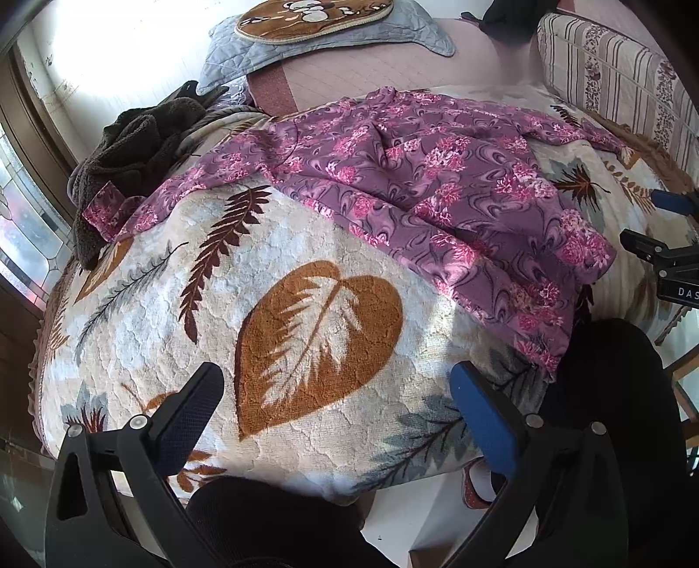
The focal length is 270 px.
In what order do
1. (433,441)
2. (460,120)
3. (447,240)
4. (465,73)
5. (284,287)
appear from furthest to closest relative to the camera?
1. (465,73)
2. (460,120)
3. (284,287)
4. (447,240)
5. (433,441)

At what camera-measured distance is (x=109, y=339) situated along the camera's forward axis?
0.225 metres

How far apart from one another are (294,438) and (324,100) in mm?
680

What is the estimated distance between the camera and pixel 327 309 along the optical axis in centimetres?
20.0

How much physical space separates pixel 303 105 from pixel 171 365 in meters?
0.627

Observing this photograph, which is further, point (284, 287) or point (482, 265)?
point (284, 287)

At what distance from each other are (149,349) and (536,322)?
0.315 meters

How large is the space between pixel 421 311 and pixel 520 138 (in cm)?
32.0

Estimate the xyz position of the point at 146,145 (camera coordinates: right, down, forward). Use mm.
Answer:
(-405, -299, 404)

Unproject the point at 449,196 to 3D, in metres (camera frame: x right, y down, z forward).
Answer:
(0.092, -0.074, 0.198)

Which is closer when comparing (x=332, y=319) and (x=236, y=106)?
(x=332, y=319)

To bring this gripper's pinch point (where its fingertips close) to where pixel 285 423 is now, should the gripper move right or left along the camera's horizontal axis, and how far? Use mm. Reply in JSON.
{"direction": "left", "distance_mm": 35}

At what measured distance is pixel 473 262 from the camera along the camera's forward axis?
169mm

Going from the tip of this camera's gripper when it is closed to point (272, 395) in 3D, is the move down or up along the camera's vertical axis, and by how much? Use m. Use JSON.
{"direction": "down", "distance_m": 0.041}

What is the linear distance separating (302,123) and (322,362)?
423 mm

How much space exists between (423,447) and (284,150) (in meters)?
0.415

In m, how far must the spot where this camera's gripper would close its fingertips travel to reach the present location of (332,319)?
0.066

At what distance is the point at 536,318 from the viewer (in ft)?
0.445

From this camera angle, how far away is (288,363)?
0.602ft

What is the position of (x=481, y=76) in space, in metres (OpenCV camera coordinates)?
(0.403, -0.584, 0.492)

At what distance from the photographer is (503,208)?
16.8 cm

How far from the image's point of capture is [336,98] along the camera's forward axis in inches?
21.42

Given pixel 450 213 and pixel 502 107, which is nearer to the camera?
pixel 450 213

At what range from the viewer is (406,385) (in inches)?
6.55

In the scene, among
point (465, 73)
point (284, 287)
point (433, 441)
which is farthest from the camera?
point (465, 73)

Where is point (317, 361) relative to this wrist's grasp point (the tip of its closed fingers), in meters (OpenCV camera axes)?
(-0.013, 0.017, 0.051)

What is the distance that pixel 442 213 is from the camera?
0.204 meters
